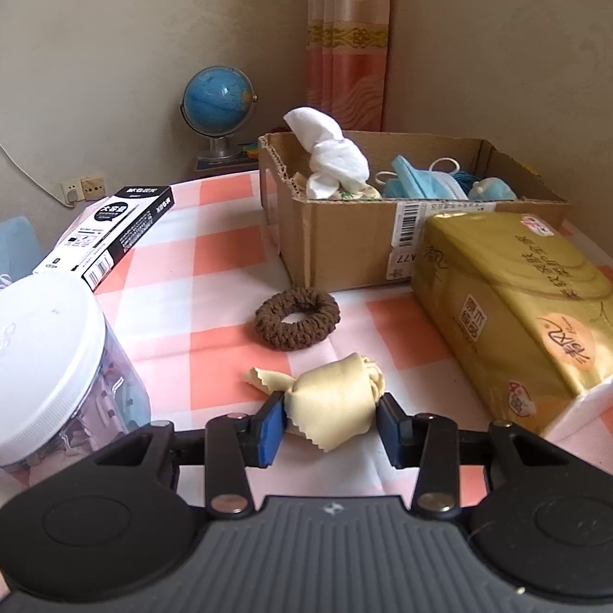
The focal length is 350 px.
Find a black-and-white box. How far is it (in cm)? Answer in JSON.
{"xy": [111, 231], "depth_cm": 25.0}
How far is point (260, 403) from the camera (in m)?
0.169
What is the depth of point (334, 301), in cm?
20.1
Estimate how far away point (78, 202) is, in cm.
96.1
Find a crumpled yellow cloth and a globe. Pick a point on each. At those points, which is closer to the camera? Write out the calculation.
Crumpled yellow cloth: pixel (332, 401), depth ≈ 13.2 cm
Globe: pixel (218, 102), depth ≈ 77.0 cm
Depths: 13.2 < 77.0
Closer: crumpled yellow cloth
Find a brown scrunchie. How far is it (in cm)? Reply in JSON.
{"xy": [297, 318], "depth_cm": 20.5}
